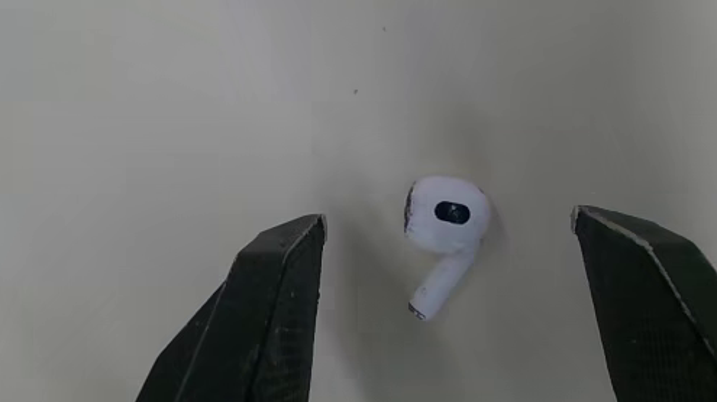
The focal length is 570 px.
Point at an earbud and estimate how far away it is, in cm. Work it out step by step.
Pixel: (448, 213)
Edges: (447, 177), (447, 297)
Span in pixels = 297 - 177 = 120 px
True span ≈ 2.4 cm
Depth = focal length × true span / span in pixels = 570 × 2.4 / 120 = 11.4 cm
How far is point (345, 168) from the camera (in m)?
0.108
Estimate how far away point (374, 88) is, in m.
0.105
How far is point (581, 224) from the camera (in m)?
0.096
